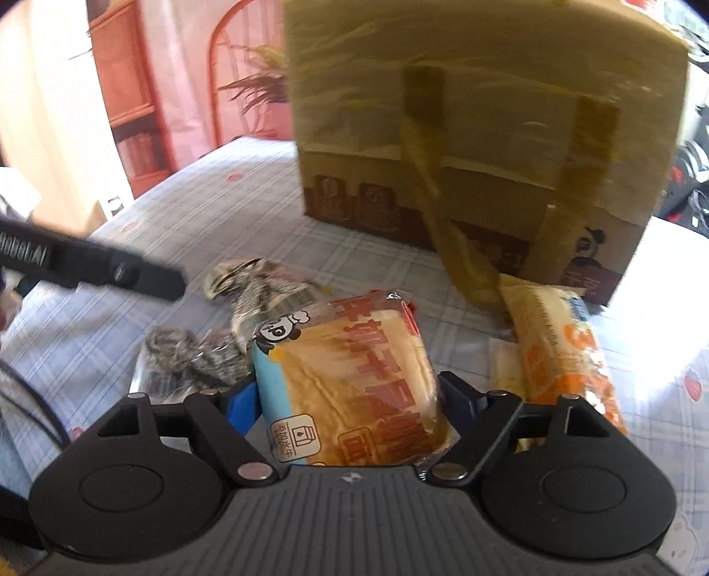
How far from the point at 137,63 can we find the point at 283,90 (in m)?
0.359

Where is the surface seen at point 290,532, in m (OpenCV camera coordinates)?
(-0.009, 0.036, 0.041)

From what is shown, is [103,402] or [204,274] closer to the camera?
[103,402]

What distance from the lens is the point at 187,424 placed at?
80mm

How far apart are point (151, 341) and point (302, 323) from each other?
0.141 m

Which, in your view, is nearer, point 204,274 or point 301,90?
point 301,90

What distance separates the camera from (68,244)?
9.3 centimetres

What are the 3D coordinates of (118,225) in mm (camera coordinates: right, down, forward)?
(-317, -95, 366)

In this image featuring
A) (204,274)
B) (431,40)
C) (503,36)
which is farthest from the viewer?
(204,274)

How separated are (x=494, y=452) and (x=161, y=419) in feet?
0.281

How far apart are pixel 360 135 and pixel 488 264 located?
0.132m

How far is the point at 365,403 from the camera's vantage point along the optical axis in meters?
0.113

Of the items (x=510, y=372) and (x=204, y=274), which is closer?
(x=510, y=372)

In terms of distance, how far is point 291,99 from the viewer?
0.237 meters

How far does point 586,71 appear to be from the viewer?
118 mm

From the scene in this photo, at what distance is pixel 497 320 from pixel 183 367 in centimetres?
21.3

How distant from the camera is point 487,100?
0.164 metres

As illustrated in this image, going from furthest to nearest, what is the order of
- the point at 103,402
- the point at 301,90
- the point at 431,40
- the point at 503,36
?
the point at 301,90, the point at 103,402, the point at 431,40, the point at 503,36

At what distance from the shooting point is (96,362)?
206 mm

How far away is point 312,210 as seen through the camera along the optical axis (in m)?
0.310

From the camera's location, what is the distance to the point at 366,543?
0.039m

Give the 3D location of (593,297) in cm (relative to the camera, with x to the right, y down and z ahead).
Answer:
(19.2, 0.2, 21.0)

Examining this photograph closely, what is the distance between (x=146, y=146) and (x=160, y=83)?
0.163 metres
